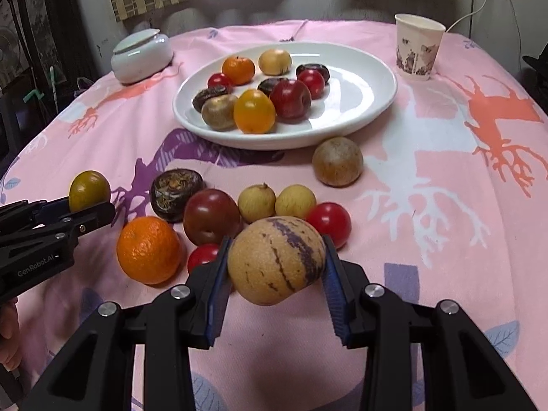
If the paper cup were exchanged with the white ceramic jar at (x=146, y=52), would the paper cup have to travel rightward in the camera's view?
No.
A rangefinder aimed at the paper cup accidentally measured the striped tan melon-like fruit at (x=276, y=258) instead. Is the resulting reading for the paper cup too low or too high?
Too low.
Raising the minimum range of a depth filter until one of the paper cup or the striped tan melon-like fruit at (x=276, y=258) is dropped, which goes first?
The striped tan melon-like fruit.
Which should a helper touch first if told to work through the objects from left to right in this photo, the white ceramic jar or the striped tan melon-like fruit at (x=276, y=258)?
The white ceramic jar.
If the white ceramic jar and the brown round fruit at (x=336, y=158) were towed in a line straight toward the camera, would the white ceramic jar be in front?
No.
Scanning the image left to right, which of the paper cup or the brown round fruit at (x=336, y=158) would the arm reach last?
The paper cup.
